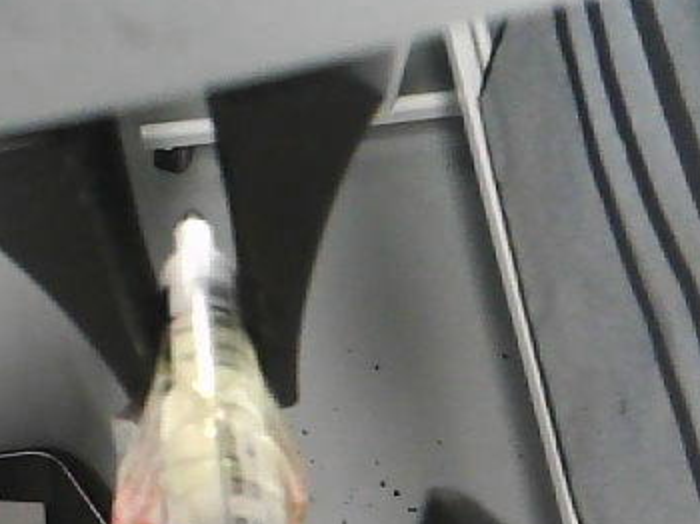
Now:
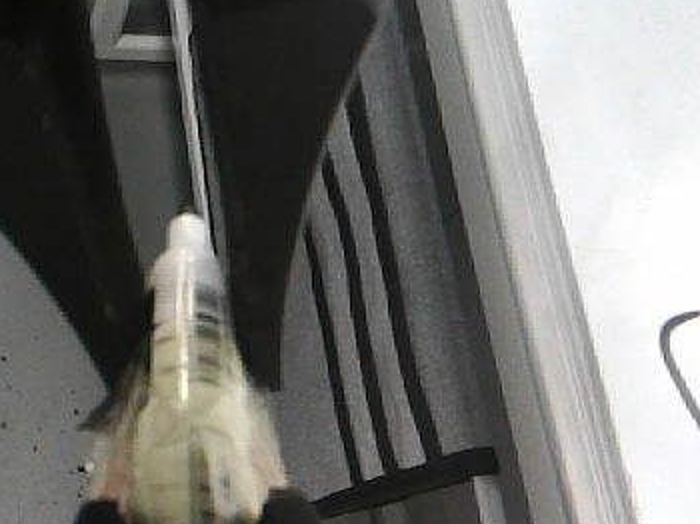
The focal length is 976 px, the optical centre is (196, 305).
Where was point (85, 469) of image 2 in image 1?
out of view
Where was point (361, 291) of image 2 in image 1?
out of view
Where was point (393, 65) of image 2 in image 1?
out of view
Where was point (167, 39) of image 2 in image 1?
[448, 94]
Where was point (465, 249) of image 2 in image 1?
out of view
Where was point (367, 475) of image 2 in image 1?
out of view
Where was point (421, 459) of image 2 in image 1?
out of view
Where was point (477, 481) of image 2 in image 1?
out of view
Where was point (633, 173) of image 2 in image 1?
out of view
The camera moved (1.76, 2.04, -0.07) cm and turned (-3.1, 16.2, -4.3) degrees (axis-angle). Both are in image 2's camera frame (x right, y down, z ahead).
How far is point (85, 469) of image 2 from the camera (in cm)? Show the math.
In image 1: out of view, so can't triangulate
Estimated depth ~ 109.1 cm
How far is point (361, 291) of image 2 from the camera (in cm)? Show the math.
In image 1: out of view, so can't triangulate
Estimated depth ~ 50.1 cm
